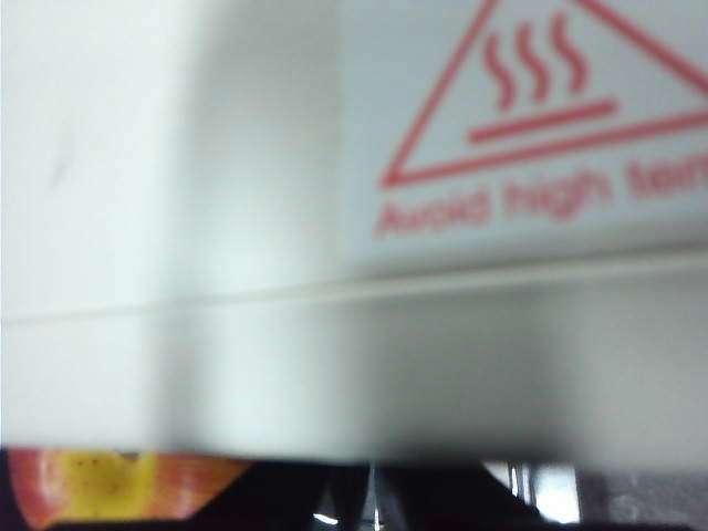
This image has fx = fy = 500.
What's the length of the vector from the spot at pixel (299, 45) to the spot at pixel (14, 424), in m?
0.07

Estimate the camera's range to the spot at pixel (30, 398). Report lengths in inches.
3

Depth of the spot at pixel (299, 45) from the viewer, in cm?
7

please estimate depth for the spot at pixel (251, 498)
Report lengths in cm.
7

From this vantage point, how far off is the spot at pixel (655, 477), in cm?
19

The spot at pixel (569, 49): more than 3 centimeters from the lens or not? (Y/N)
Y

